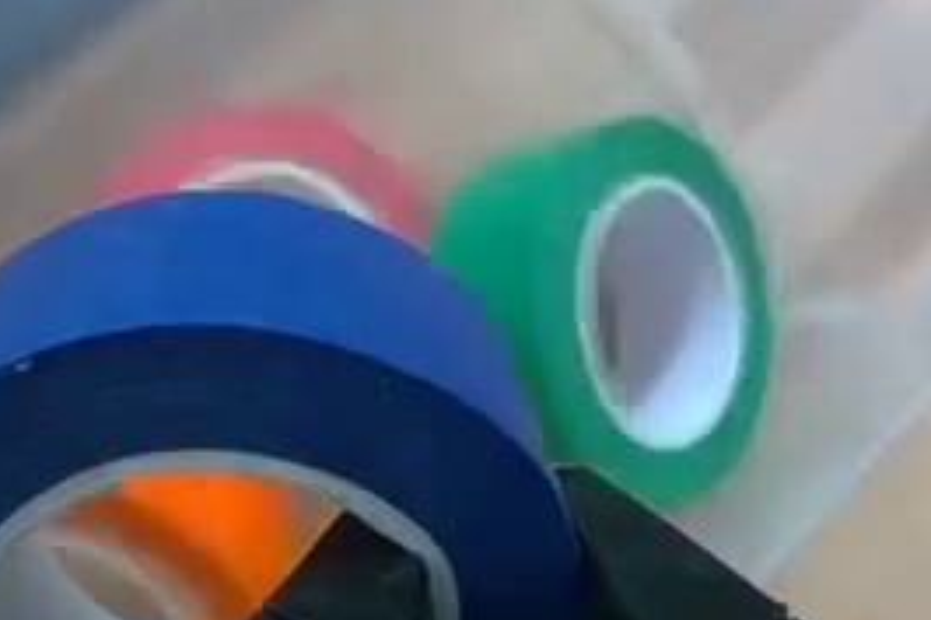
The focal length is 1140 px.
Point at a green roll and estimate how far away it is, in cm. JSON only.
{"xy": [596, 232], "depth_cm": 16.5}
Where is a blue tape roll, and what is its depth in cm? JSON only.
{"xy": [222, 331], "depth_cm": 7.4}
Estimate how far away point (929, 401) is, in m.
0.230
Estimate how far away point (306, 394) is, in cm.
7.6
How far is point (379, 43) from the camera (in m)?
0.208
